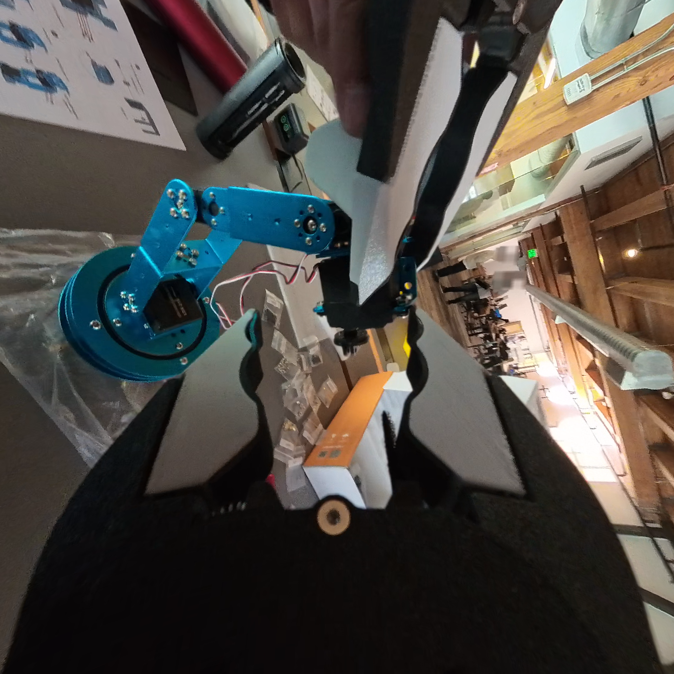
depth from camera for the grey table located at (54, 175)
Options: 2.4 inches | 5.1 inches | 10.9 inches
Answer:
10.9 inches
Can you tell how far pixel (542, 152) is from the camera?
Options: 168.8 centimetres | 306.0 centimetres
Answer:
306.0 centimetres
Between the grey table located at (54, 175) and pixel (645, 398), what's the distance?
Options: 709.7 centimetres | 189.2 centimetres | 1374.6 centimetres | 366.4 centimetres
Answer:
709.7 centimetres
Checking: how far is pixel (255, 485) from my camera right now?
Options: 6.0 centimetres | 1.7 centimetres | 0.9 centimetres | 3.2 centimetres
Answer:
6.0 centimetres
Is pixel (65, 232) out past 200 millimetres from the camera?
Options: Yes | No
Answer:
Yes
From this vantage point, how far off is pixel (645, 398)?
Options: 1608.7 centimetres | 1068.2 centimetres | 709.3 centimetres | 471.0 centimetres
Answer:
471.0 centimetres
